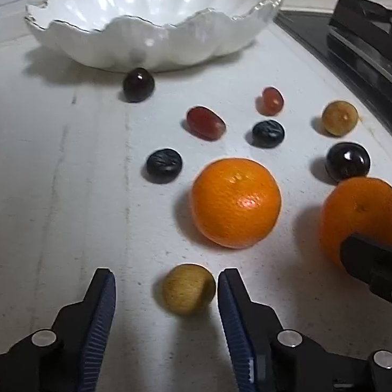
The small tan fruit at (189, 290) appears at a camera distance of 13.3 cm.
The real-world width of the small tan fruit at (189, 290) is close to 2.6 cm.
